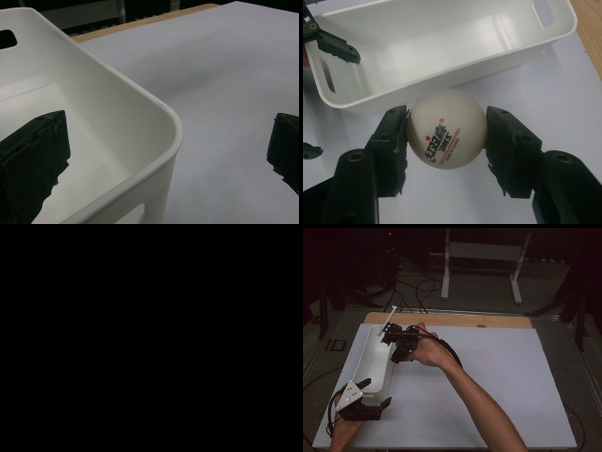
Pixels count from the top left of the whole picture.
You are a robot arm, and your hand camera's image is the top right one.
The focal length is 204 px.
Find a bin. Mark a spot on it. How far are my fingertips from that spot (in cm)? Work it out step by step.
Where the fingertips would meet: at (442, 123), depth ≈ 11.2 cm
Bin: at (438, 46), depth ≈ 30.2 cm
Forward = object depth - fingertip depth = 30.2 - 11.2 = 19.0 cm
Right of the fingertips ≈ 0.9 cm
Down from the fingertips ≈ -10.4 cm
Distance = √(forward² + right² + down²) = √(19.0² + 0.9² + (-10.4)²) = 21.7 cm
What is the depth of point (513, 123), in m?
0.082
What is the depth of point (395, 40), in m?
0.288
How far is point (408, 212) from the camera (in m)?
0.263
